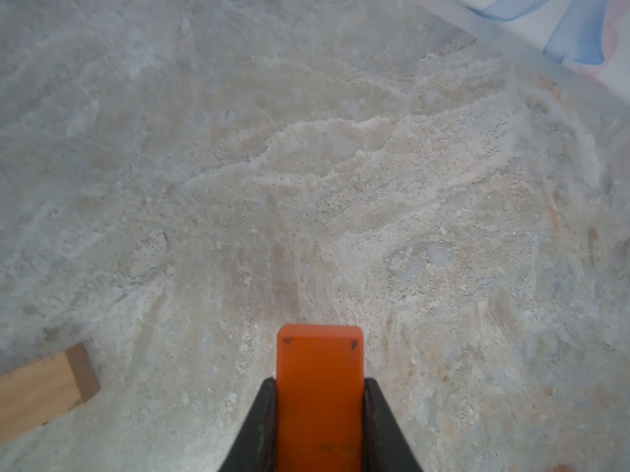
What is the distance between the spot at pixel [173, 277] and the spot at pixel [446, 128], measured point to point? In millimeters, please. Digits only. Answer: 200
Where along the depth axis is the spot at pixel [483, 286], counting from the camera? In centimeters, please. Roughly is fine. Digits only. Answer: 19
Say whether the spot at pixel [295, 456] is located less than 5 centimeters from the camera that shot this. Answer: No.
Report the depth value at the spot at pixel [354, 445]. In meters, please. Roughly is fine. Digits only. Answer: 0.09
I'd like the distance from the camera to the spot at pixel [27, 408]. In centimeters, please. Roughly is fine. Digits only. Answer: 11
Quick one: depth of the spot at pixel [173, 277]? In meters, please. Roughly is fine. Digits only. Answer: 0.14
